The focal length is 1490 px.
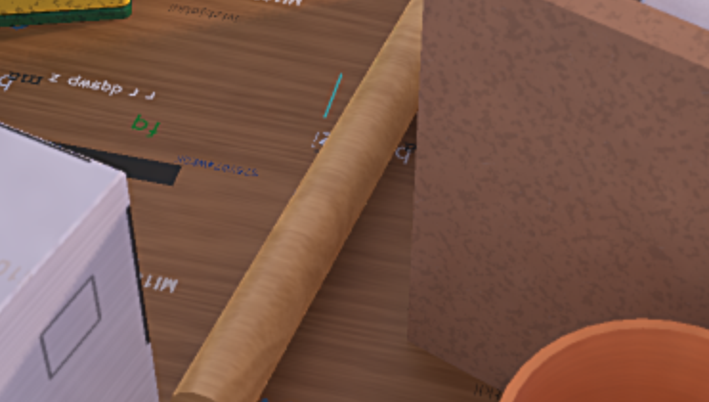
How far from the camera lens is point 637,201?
41.4 centimetres

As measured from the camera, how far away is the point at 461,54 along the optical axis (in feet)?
1.373

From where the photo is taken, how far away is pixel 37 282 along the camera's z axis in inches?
13.48

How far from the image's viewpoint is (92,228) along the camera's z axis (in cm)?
35.7
